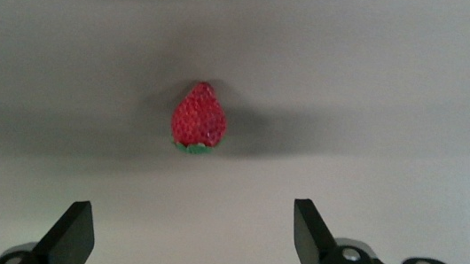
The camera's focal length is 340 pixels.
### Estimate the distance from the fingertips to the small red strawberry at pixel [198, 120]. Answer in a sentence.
Right now, the small red strawberry at pixel [198, 120] is 4.4 cm from the gripper tips.

